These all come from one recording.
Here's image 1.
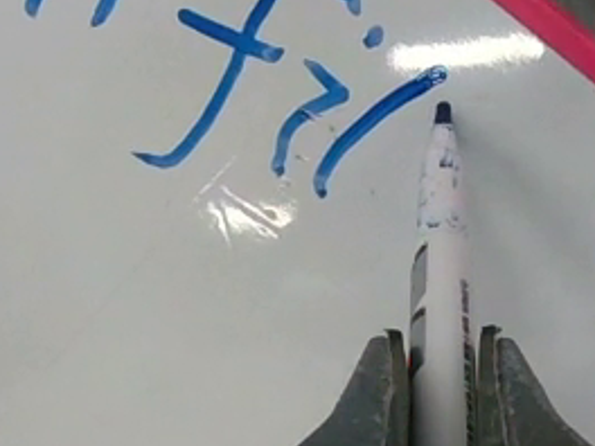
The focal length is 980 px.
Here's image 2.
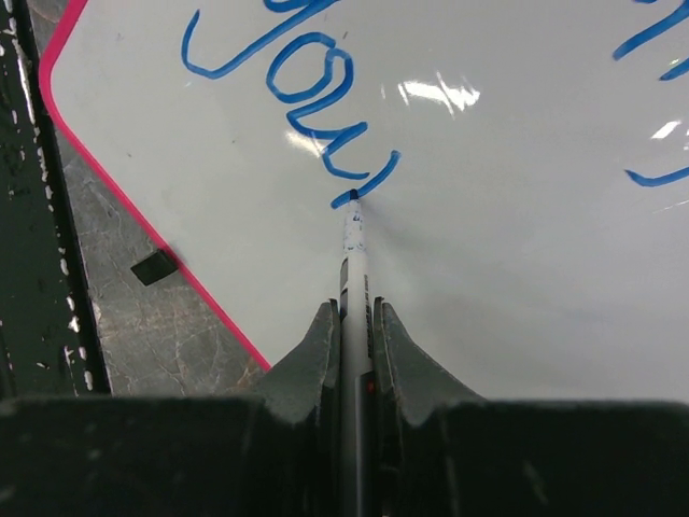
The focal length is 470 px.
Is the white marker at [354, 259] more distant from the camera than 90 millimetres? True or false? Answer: True
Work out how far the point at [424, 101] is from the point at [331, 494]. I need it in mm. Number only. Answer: 129
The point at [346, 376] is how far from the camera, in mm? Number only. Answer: 89
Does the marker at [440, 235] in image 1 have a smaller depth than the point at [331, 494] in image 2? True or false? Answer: False
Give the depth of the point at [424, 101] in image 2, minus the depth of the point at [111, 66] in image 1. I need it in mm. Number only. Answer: -50
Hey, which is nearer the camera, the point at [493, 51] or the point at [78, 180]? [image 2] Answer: point at [493, 51]
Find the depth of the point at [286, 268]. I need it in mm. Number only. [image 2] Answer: 217
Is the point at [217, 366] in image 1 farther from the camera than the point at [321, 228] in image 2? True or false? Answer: True
